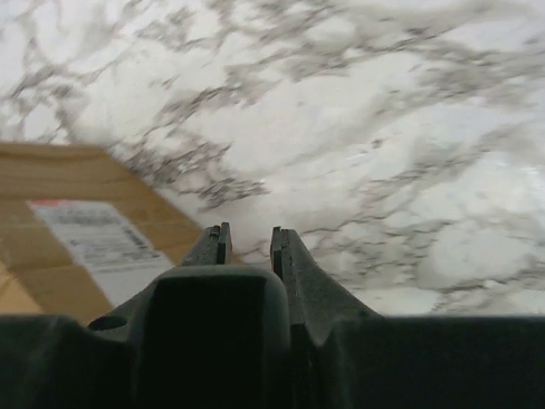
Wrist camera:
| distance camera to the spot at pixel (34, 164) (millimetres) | 336 |
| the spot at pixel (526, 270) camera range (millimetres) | 313 |
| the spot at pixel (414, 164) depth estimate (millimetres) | 341 |
